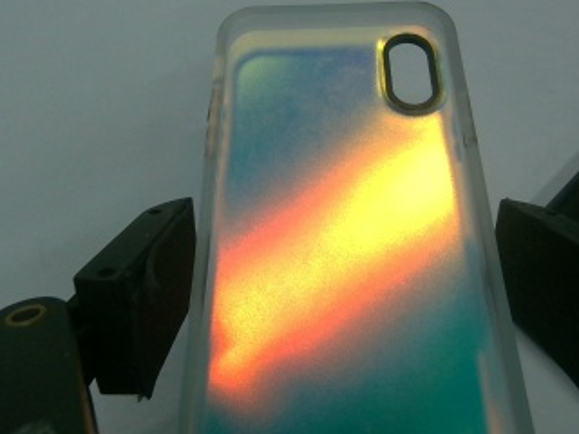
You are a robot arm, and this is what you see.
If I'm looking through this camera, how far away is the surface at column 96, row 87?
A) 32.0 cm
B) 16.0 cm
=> B
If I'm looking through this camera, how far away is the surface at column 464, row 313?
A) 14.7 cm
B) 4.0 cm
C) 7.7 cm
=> C
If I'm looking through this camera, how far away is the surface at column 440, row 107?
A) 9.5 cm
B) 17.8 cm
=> A
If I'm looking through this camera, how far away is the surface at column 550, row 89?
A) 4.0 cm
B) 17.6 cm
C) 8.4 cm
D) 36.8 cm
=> B
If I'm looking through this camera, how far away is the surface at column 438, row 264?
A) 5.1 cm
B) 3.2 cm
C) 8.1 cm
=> C
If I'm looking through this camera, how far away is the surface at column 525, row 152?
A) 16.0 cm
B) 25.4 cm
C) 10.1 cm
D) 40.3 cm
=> A
